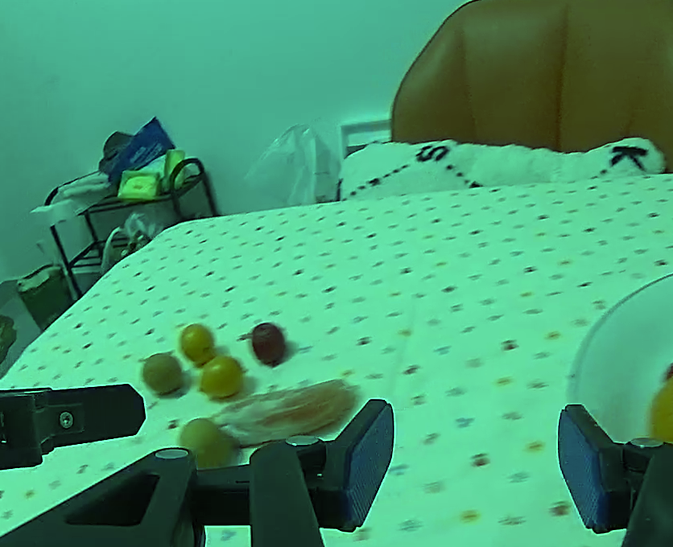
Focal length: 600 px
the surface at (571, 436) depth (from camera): 11 cm
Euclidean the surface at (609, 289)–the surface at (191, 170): 181 cm
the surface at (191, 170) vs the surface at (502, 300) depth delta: 162 cm
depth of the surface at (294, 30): 173 cm
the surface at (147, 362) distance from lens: 36 cm
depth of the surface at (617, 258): 37 cm
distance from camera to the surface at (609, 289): 34 cm
